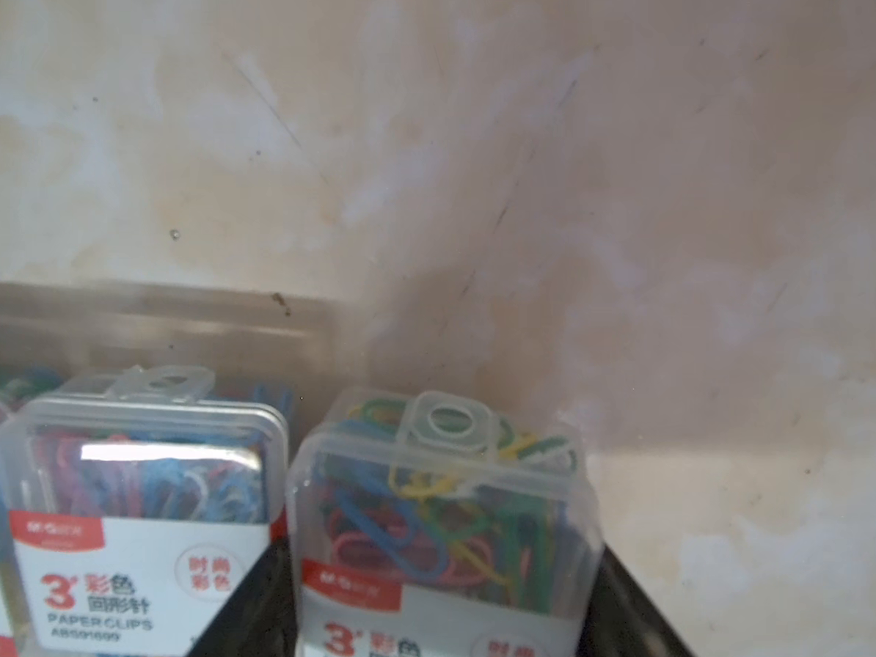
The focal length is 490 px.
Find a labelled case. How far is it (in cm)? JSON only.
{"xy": [440, 507], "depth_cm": 7.9}
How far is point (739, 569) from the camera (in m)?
0.122
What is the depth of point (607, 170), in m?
0.097
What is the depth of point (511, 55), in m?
0.091
